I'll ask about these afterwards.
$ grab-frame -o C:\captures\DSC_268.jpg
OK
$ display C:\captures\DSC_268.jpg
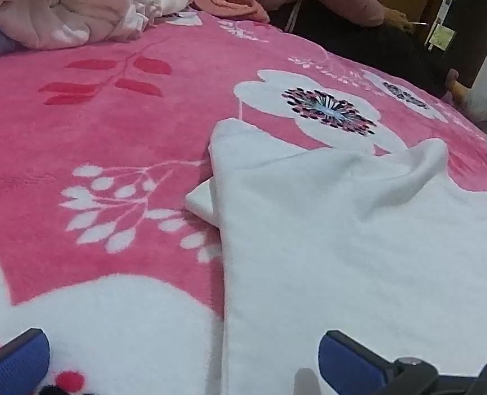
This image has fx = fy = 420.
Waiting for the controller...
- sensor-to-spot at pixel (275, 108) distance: 47.8 cm.
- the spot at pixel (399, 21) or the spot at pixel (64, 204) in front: The spot at pixel (64, 204).
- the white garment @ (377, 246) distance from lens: 25.0 cm.
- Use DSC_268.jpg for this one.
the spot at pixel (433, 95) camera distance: 116.0 cm.
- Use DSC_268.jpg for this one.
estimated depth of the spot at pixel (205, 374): 15.3 cm.
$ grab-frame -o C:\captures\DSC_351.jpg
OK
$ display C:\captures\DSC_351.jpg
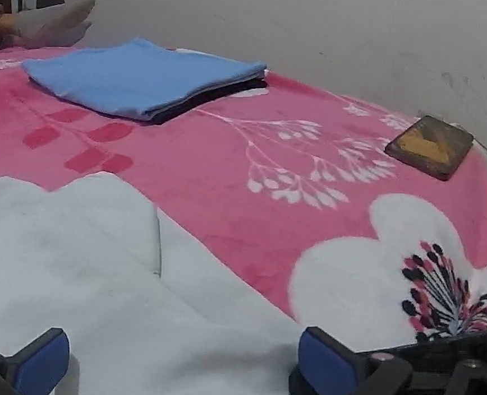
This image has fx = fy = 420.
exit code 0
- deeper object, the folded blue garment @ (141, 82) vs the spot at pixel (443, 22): The spot at pixel (443, 22).
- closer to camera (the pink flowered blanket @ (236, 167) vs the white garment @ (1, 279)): The white garment.
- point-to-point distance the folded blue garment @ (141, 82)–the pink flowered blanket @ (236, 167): 22.8 cm.
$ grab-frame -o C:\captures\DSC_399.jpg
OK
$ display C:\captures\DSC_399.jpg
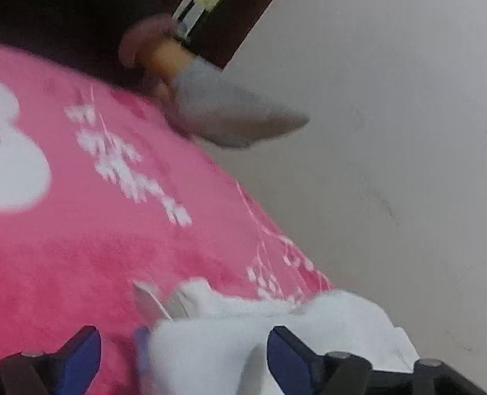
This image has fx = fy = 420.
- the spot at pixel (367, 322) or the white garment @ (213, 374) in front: The white garment @ (213, 374).
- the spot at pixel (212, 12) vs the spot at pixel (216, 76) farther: The spot at pixel (212, 12).
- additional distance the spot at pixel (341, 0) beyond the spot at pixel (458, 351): 40.0 cm.
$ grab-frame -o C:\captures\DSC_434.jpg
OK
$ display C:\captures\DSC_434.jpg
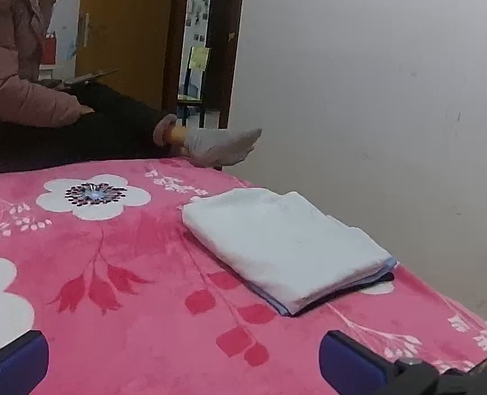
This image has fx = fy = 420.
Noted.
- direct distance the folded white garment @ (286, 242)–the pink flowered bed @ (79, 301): 32.0 cm.
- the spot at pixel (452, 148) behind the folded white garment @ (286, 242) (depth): 62.9 cm.
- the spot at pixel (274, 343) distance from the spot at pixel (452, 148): 109.4 cm.
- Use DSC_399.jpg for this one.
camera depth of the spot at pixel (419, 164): 106.1 cm.
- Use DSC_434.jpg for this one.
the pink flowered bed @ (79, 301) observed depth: 48.4 cm.
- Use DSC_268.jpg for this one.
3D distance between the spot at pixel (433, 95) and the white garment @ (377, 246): 109.3 cm.
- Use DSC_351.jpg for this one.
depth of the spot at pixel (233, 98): 52.7 cm.
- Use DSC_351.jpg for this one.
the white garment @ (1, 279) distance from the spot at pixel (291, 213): 19.5 cm.
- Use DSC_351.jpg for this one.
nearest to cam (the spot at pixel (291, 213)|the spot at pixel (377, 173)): The spot at pixel (291, 213).
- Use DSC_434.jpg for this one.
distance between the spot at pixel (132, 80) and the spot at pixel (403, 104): 168.9 cm.
